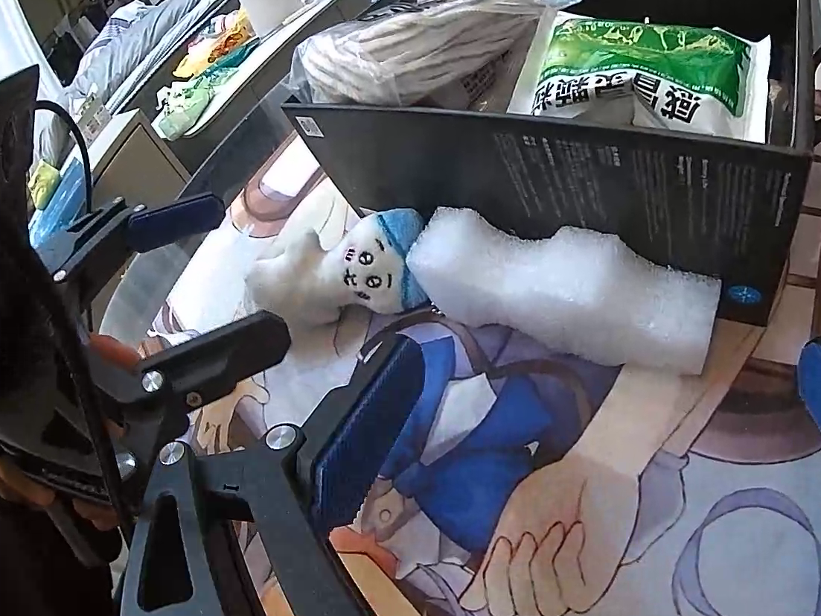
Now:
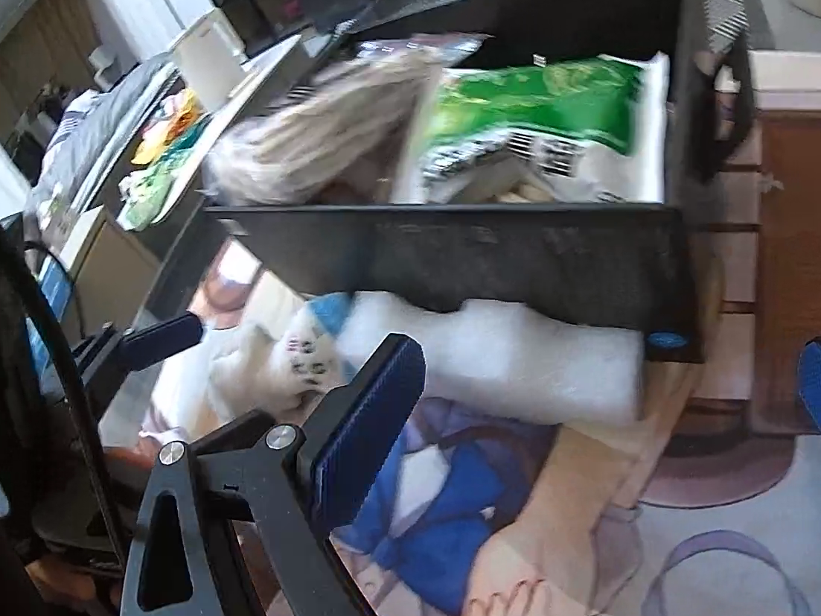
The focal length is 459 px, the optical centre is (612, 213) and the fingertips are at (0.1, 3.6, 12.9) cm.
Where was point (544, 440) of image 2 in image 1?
[603, 380]
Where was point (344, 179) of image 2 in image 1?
[437, 98]
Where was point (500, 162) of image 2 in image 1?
[619, 98]
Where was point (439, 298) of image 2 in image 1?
[532, 222]
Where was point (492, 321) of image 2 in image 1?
[583, 250]
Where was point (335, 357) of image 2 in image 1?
[395, 272]
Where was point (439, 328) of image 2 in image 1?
[523, 254]
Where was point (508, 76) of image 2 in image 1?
[623, 27]
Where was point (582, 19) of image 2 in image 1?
out of view
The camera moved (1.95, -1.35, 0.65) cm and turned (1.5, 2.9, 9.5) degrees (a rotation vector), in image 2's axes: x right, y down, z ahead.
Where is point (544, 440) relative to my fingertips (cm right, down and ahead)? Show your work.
Match in image 1: (603, 380)
Lens distortion: too large to triangulate
Estimated depth: about 12.5 cm
Right of the camera: about -2.0 cm
Down from the camera: about 6.9 cm
Offset = (right, down, depth) - fingertips = (-2.0, 6.9, 12.5) - (0.1, 3.6, 12.9) = (-2.1, 3.3, -0.4) cm
Would the fingertips close on that exact spot? no
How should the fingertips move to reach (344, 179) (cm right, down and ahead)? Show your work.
Match in image 1: (437, 98)
Lens distortion: too large to triangulate
Estimated depth: about 12.5 cm
Right of the camera: about -8.3 cm
Down from the camera: about -1.0 cm
Offset = (right, down, depth) - fingertips = (-8.3, -1.0, 12.5) - (0.1, 3.6, 12.9) = (-8.4, -4.6, -0.4) cm
Would the fingertips close on that exact spot? no
